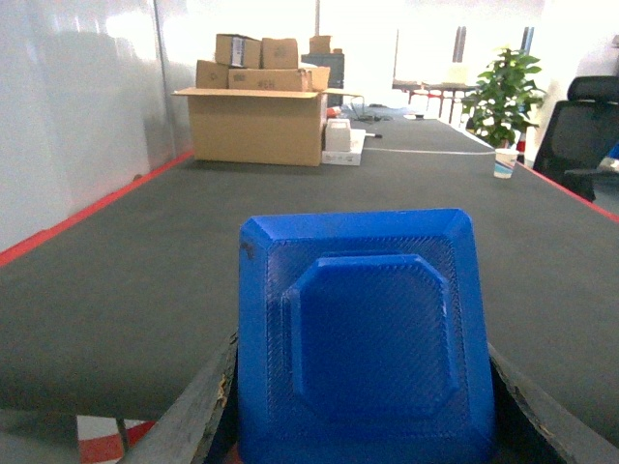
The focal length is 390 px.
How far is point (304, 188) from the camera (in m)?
1.149
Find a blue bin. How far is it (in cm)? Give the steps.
Pixel: (364, 362)
Opposite edges: (239, 336), (486, 336)
Size in the image = 486 - 239 = 247 px
Real size: about 4.5 cm
Distance = focal length * real size / size in the image = 390 * 4.5 / 247 = 7.1 cm
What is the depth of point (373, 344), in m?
0.069
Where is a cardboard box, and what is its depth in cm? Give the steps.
Pixel: (237, 50)
Opposite edges: (216, 48), (260, 53)
Size in the image = sqrt((260 - 216)^2 + (53 - 48)^2) = 44 px
Real size: about 15.4 cm
Distance = focal length * real size / size in the image = 390 * 15.4 / 44 = 136.5 cm
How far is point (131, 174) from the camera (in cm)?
116.7
